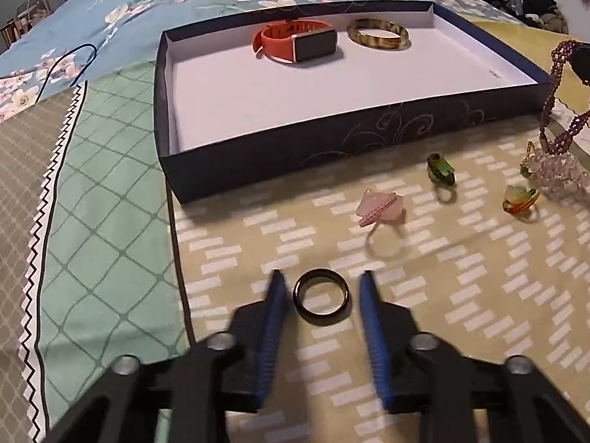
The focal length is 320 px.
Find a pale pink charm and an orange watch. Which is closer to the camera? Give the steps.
Pale pink charm: at (377, 205), depth ≈ 15.8 cm
Orange watch: at (290, 39), depth ≈ 23.2 cm
Comparison: 15.8 < 23.2
Closer: pale pink charm
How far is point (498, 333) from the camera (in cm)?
11.7
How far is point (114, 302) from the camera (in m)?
0.118
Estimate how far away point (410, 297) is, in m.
0.129
